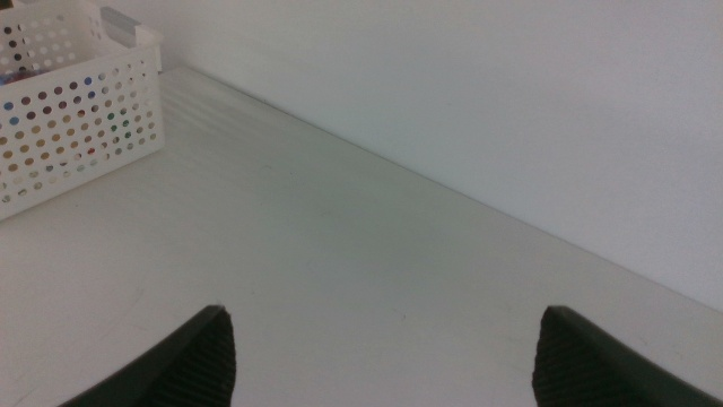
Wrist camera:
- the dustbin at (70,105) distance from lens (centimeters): 51.6
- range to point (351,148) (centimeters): 70.7
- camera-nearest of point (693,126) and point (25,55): point (693,126)
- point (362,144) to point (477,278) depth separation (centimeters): 17.7
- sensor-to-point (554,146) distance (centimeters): 55.3
